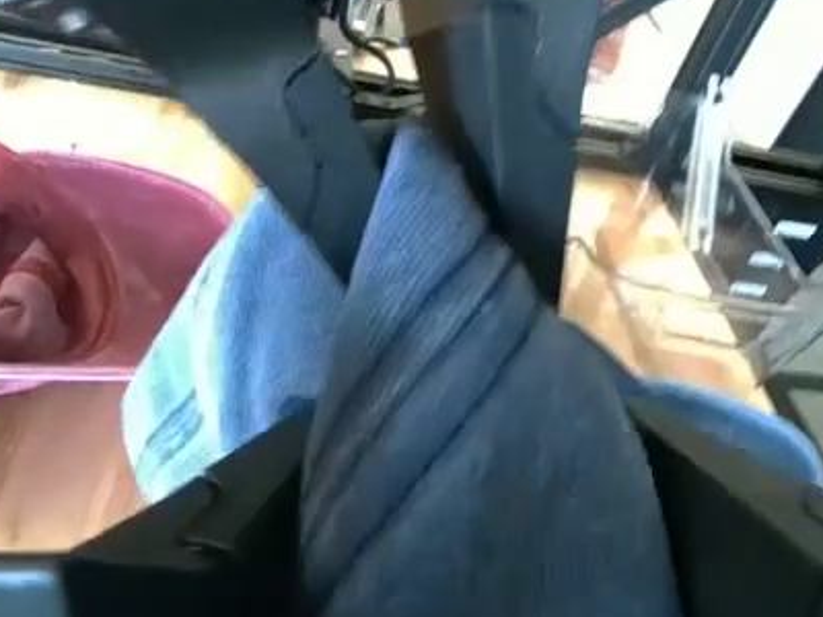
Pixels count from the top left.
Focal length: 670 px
Operator: distance from camera to the bunched cloth at (463, 383) in meters? Just the number.
Robot: 0.074
Operator: In the gripper's frame, what is the left/right and up/down move toward the bunched cloth at (463, 383) in meters? Just the number. Count right and down as positive.
Robot: (-0.007, -0.023)
